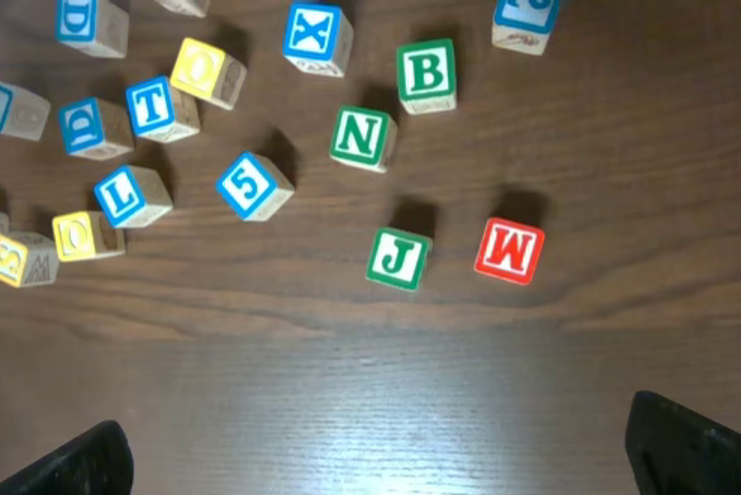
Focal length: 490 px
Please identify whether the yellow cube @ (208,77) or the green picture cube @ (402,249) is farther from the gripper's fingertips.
the yellow cube
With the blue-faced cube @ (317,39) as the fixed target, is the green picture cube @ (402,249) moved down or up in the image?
up
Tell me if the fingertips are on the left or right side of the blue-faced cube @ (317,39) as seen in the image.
right
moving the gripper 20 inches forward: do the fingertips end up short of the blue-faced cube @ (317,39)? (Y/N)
N
